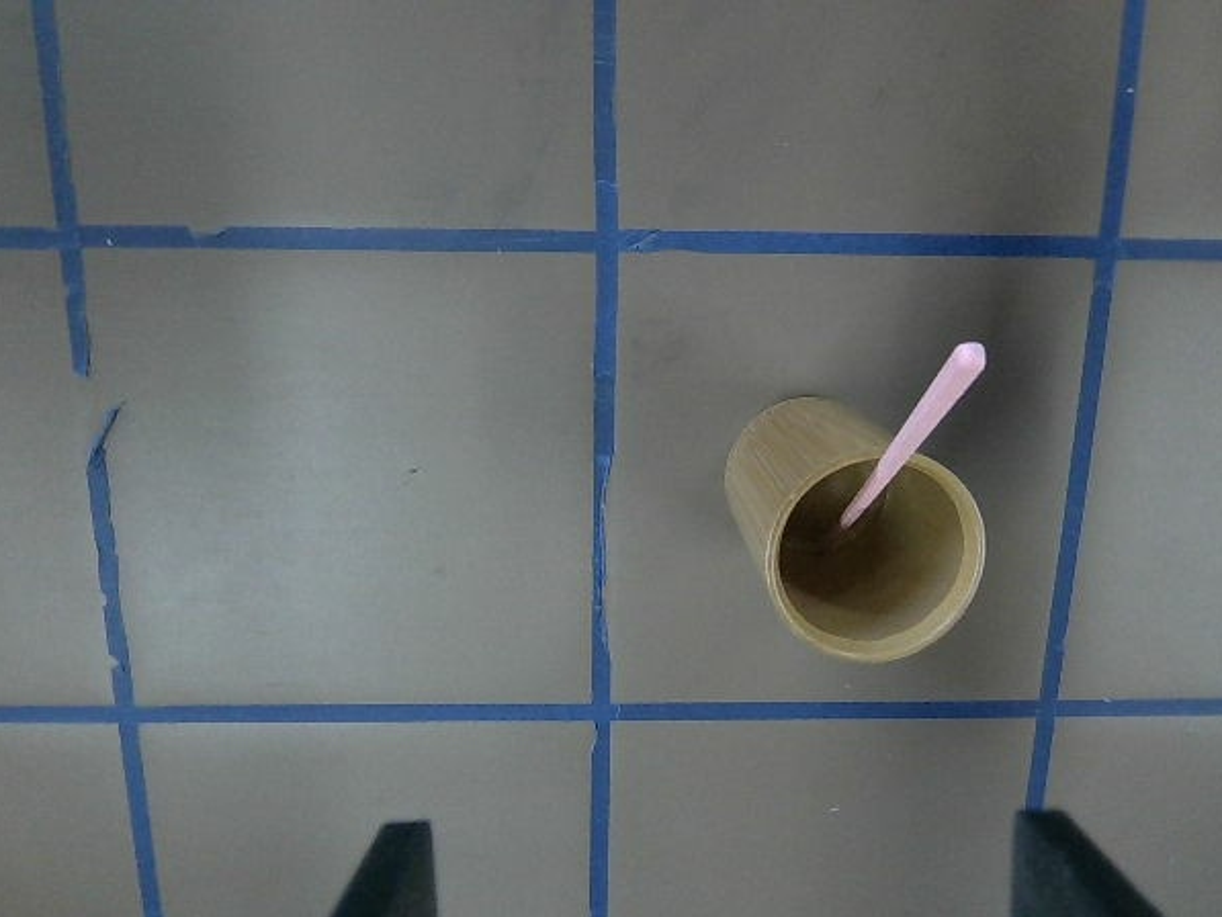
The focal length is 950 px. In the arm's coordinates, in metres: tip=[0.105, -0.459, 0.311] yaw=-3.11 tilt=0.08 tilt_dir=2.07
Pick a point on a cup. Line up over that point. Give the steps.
Cup: pixel (873, 594)
Where the gripper would land: (649, 493)
Offset right in the picture ≈ 0.090 m
Offset up in the picture ≈ -0.031 m
Picture right, in the arm's axes = (cos(yaw), sin(yaw)) = (cos(-3.11), sin(-3.11)) = (-1.000, -0.032)
Picture up, in the arm's axes = (-sin(yaw), cos(yaw)) = (0.032, -1.000)
Move = offset right · picture right + offset up · picture up = 0.090 · (-1.000, -0.032) + (-0.031) · (0.032, -1.000) = (-0.091, 0.028) m
Target = tip + move = (0.105, -0.459) + (-0.091, 0.028) = (0.014, -0.431) m
Length of the move = √((-0.091)² + 0.028²) = 0.095 m
Lined up before moving (within 0.02 m)? 0.095 ≥ 0.02, so no
